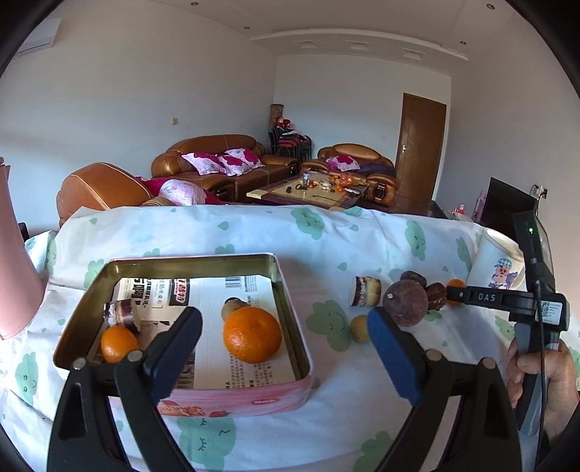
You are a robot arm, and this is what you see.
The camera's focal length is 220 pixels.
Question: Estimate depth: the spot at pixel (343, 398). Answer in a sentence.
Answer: From the lens, the spot at pixel (343, 398) is about 14.1 centimetres away.

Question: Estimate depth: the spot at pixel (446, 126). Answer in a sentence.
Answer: From the lens, the spot at pixel (446, 126) is about 291.0 centimetres away.

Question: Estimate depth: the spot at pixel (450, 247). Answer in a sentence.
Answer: From the lens, the spot at pixel (450, 247) is about 30.8 centimetres away.

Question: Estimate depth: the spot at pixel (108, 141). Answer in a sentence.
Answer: From the lens, the spot at pixel (108, 141) is about 154.1 centimetres away.

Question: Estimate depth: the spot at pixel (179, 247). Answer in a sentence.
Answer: From the lens, the spot at pixel (179, 247) is about 25.1 centimetres away.

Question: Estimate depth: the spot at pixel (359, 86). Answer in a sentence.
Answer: From the lens, the spot at pixel (359, 86) is about 324.6 centimetres away.

